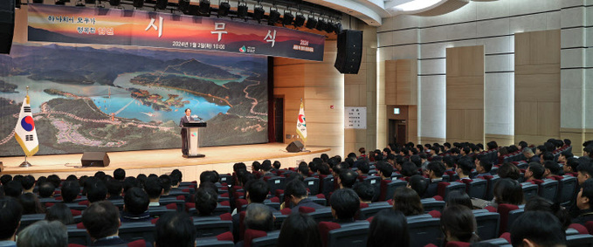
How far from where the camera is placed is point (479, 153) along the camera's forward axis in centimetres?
952

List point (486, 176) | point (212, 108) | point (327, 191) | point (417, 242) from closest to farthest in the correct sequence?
point (417, 242), point (486, 176), point (327, 191), point (212, 108)

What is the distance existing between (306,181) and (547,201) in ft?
10.2

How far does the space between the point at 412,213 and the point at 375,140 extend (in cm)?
1189

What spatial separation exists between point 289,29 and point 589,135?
727cm

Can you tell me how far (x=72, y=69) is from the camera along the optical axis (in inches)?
472

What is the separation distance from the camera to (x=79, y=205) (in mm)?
4090

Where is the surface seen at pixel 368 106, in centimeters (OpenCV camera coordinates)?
(219, -53, 1451)

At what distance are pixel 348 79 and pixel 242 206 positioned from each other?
11.0m

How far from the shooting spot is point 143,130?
1308 centimetres

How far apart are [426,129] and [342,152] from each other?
2.61 meters

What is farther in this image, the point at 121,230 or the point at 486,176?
the point at 486,176

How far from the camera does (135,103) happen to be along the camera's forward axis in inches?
506

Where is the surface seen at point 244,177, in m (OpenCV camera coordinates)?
(-0.63, 0.65, 5.80)

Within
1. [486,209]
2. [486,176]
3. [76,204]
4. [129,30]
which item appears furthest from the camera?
[129,30]

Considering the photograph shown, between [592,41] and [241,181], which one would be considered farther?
[592,41]

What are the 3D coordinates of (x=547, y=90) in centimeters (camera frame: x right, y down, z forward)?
(601, -80, 1152)

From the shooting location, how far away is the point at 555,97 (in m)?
11.4

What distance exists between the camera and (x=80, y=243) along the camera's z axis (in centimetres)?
271

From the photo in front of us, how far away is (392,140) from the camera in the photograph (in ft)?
48.6

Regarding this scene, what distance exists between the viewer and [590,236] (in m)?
2.23

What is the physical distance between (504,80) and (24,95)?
11814 millimetres

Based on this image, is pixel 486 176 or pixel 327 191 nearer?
pixel 486 176
